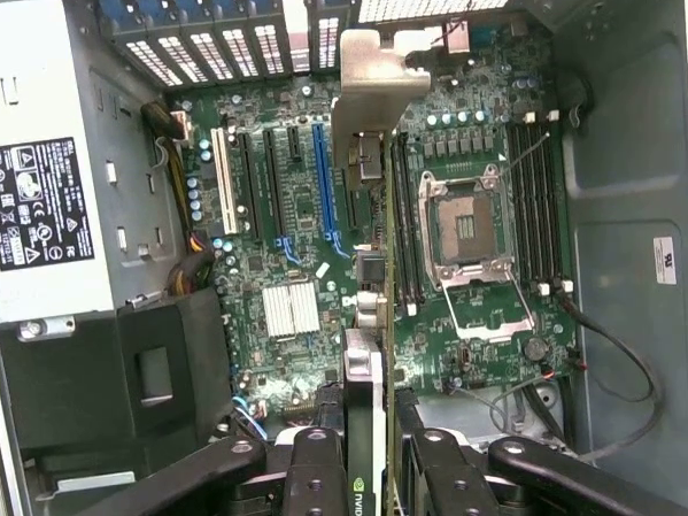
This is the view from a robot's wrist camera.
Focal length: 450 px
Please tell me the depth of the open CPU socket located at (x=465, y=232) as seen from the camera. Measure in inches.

15.3 inches

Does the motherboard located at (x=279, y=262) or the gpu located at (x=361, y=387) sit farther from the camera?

the motherboard

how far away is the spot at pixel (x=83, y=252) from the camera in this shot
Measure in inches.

9.3 inches

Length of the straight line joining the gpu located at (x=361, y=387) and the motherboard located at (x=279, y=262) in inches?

10.3 inches

